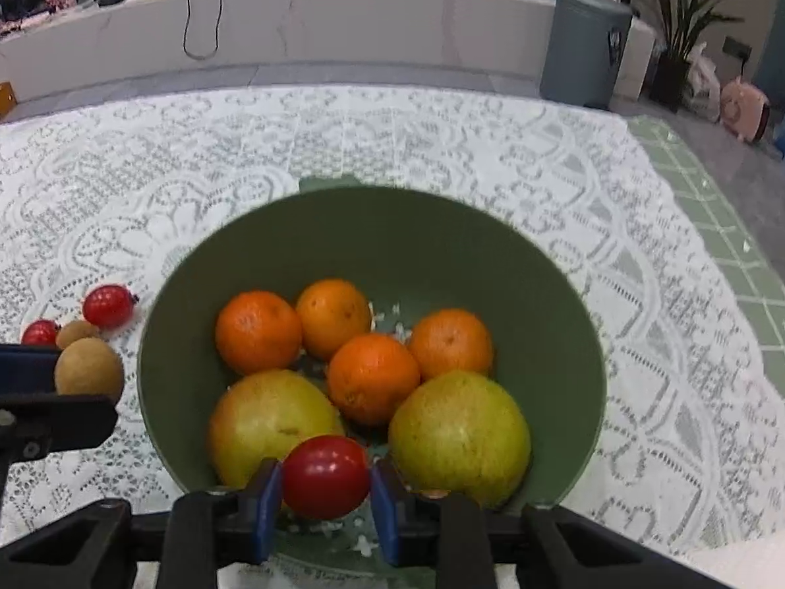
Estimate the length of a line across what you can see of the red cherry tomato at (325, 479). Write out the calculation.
True size ≈ 2.5 cm
Endpoints: (323, 435), (328, 520)
Size in the image = √((328 − 323)² + (520 − 435)²) = 85 px
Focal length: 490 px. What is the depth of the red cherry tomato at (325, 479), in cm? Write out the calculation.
Depth = focal length × true size / size in the image = 490 × 2.5 / 85 = 14.4 cm
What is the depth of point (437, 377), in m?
0.220
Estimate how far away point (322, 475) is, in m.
0.136
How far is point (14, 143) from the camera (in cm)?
49.8
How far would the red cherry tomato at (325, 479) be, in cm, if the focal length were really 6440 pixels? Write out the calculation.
Depth = focal length × true size / size in the image = 6440 × 2.5 / 85 = 189.4 cm
